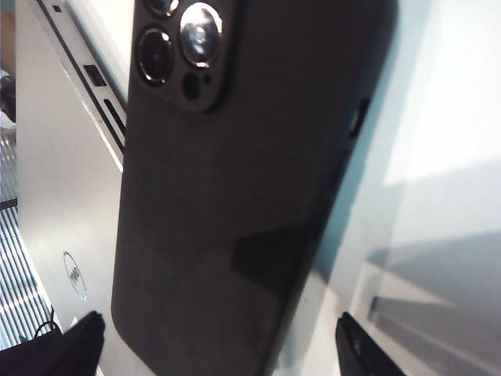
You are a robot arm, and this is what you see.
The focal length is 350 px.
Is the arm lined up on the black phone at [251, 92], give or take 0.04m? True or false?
False
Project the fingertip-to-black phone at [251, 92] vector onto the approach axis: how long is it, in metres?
Around 0.033m
